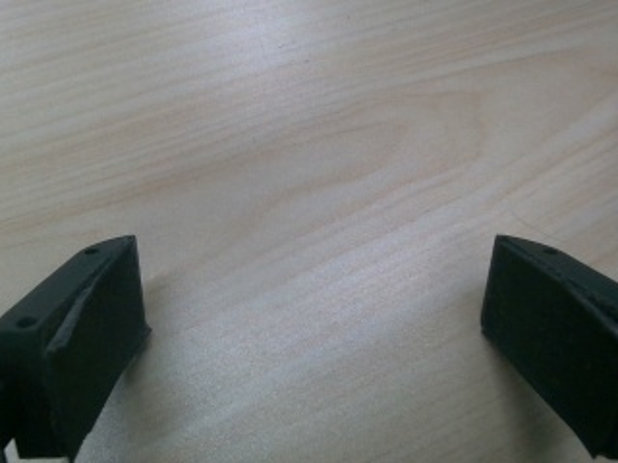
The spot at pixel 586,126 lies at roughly 15 cm from the camera.
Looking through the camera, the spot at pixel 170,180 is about 13 cm away.
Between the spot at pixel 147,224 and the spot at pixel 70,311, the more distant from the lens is the spot at pixel 147,224.
